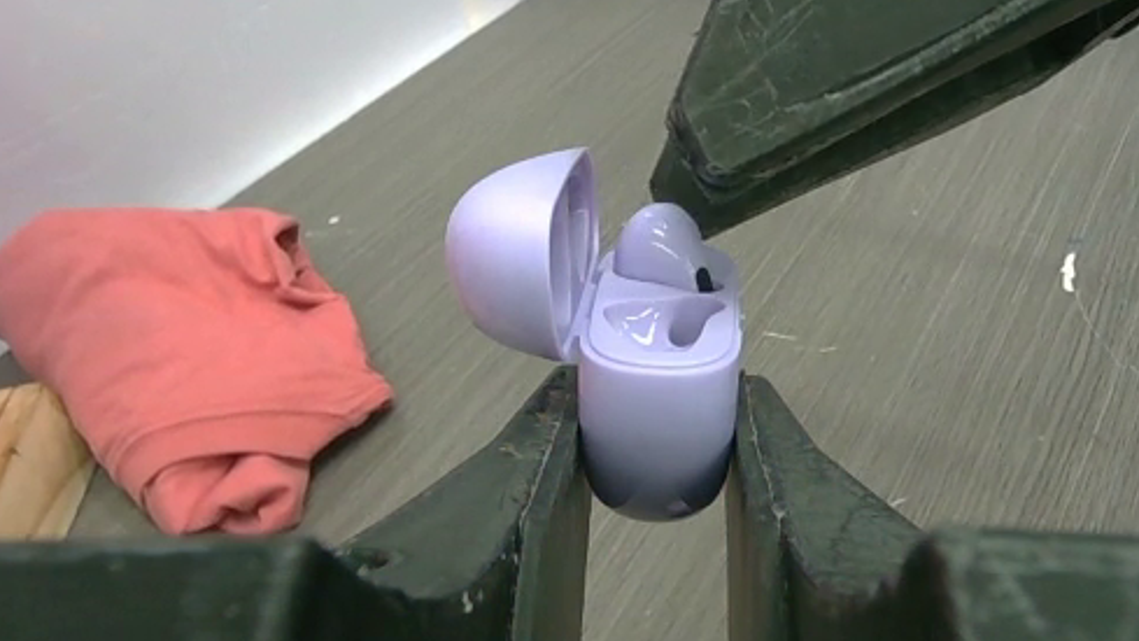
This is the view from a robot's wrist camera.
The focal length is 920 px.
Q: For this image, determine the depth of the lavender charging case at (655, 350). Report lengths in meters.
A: 0.111
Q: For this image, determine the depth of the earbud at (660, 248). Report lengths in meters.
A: 0.129
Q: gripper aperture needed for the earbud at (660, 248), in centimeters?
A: 1.2
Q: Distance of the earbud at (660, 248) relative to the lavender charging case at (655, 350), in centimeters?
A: 2.2
